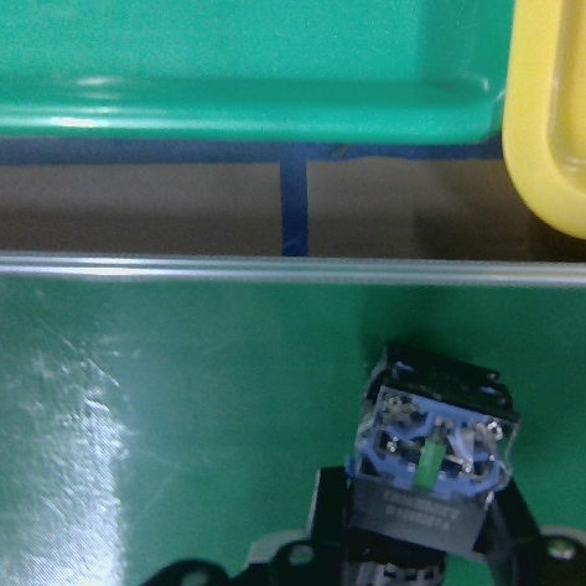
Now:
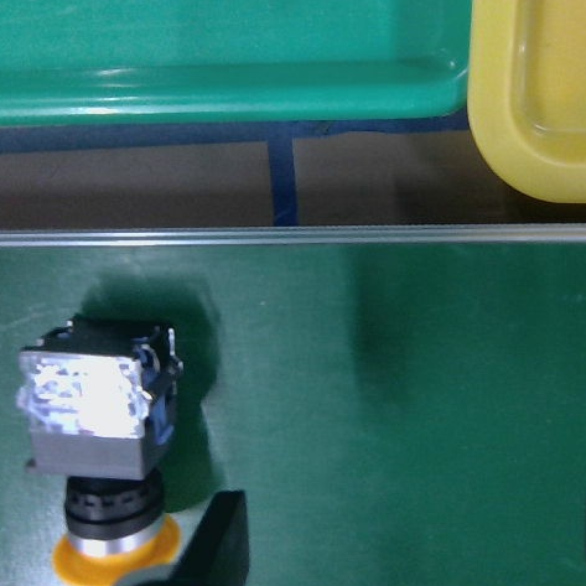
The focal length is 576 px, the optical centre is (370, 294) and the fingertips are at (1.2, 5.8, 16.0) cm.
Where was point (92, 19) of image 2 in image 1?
[94, 23]
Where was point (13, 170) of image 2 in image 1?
out of view
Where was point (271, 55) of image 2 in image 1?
[289, 70]
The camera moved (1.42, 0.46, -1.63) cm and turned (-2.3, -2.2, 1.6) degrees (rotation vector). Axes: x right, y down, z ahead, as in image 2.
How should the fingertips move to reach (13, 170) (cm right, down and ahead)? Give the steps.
Same point in image 1: out of view, so can't triangulate
Depth ≈ 23.7 cm
Right of the camera = (x - centre x) × depth / focal length = (13 - 370) × 23.7 / 576 = -14.7 cm
Down from the camera = (y - centre y) × depth / focal length = (170 - 294) × 23.7 / 576 = -5.1 cm
From the fingertips = (right, down, depth) - fingertips = (-14.7, -5.1, 23.7) - (1.2, 5.8, 16.0) = (-15.9, -10.9, 7.7) cm
Between the fingers? no
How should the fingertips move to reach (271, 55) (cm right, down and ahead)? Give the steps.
Same point in image 1: (289, 70)
Lens distortion: small
With the camera's turn undone = (289, 70) rotated by (2.3, 2.2, -1.6) degrees = (304, 46)
Shift in x = 304 - 271 = 33 px
Pixels from centre = 304 - 370 = -66 px
Depth = (focal length × move right - pixels from centre × move ahead) / shift = (576 × 1.42 - (-66) × (-1.63)) / 33 = (817.92 - 107.58) / 33 = 710.34 / 33 = 21.5 cm
Right of the camera = (x - centre x) × depth / focal length = (271 - 370) × 21.5 / 576 = -3.7 cm
Down from the camera = (y - centre y) × depth / focal length = (55 - 294) × 21.5 / 576 = -8.9 cm
From the fingertips = (right, down, depth) - fingertips = (-3.7, -8.9, 21.5) - (1.2, 5.8, 16.0) = (-4.9, -14.7, 5.5) cm
Between the fingers? no
